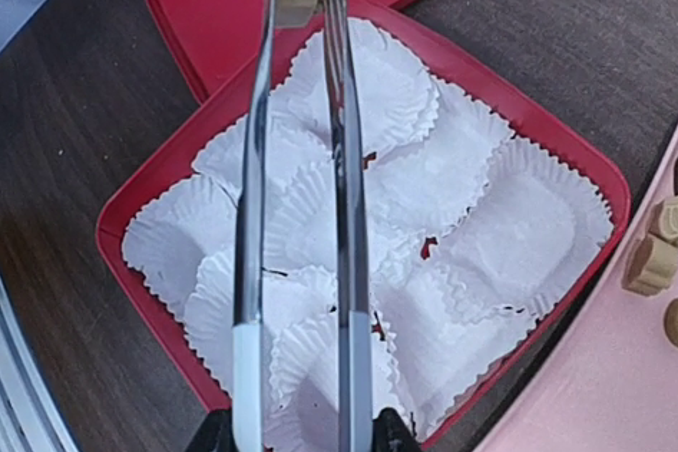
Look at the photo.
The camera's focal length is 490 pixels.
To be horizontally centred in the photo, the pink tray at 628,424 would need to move left.
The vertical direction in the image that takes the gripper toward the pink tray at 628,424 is down.
